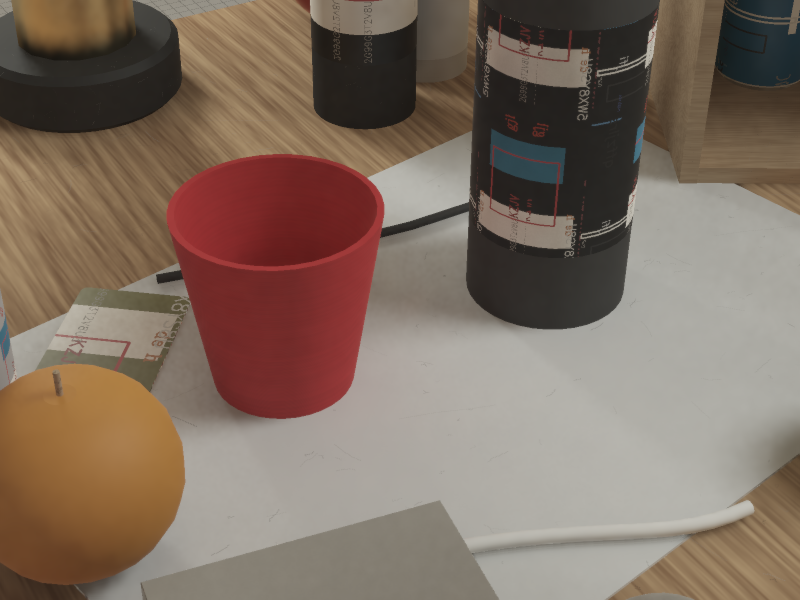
Between the cup located at 278,312 and the card located at 118,332, what's the distance? -> about 12.3 cm
Compute the depth of point 553,426 in camera coordinates. -> about 60.3 cm
What depth would a depth sensor at the camera report for the cup located at 278,312? -> about 56.0 cm
